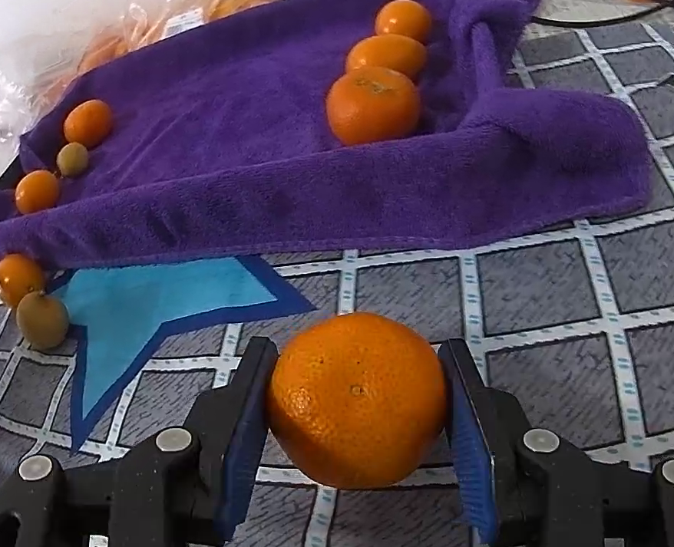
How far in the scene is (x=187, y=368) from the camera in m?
0.166

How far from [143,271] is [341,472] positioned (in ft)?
0.507

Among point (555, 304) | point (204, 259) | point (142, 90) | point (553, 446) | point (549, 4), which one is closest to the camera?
point (553, 446)

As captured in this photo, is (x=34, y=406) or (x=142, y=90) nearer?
(x=34, y=406)

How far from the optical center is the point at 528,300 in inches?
5.48

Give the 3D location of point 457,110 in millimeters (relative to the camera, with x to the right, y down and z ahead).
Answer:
(53, -72, 197)

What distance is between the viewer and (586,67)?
200 millimetres

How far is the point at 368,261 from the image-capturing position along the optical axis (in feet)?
0.560

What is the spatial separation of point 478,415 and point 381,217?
0.307ft

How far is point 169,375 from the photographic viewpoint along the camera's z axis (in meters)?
0.168

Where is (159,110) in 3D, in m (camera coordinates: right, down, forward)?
(-0.132, -0.117, 0.315)

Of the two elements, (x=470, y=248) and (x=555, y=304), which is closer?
(x=555, y=304)

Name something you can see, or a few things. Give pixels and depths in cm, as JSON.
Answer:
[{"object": "tray", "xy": [210, 206], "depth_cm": 17.8}, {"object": "large orange", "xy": [360, 400], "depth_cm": 9.2}, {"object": "checked bedspread", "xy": [655, 323], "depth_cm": 11.6}, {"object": "brownish fruit", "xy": [43, 319], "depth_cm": 19.0}]

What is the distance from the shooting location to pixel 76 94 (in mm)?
340

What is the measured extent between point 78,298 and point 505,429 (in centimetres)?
21.0

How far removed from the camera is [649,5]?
0.227 metres

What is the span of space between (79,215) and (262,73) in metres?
0.163

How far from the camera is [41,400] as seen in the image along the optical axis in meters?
0.179
